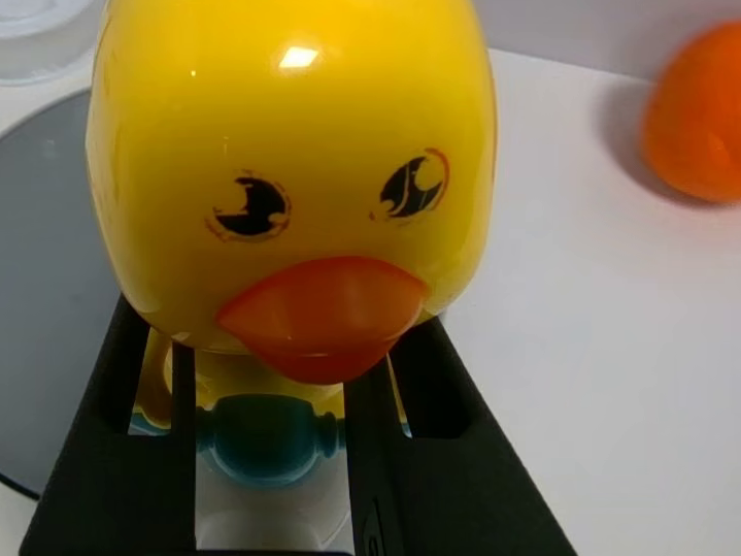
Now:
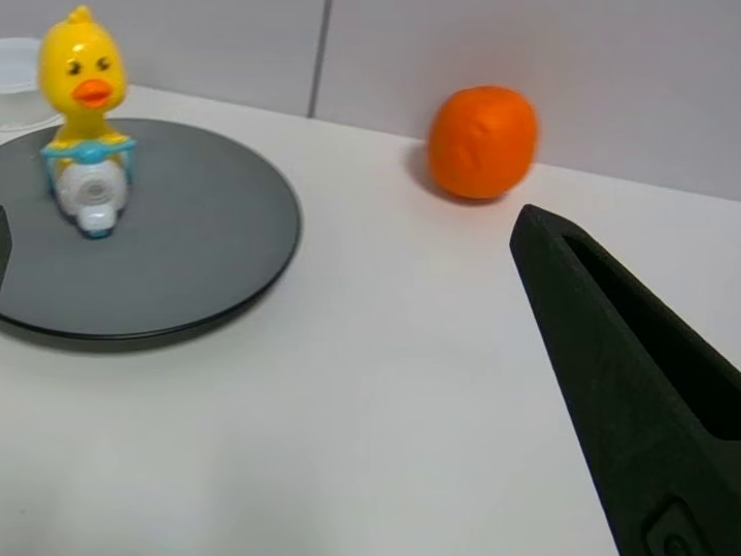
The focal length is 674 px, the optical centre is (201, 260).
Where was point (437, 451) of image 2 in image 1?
out of view
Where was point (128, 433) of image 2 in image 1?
out of view
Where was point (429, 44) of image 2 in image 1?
out of view
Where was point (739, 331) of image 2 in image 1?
out of view
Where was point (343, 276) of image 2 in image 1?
[505, 347]
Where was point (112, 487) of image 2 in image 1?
out of view
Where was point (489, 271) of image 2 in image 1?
[734, 333]
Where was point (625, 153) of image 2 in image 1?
out of view
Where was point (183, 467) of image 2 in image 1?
out of view
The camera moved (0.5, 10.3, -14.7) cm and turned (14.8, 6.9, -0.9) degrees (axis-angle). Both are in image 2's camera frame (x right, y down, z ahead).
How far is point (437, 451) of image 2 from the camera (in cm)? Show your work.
Match in image 1: out of view, so can't triangulate
Estimated depth ≈ 32.1 cm
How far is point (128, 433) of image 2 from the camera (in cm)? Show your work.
Match in image 1: out of view, so can't triangulate
Estimated depth ≈ 31.8 cm
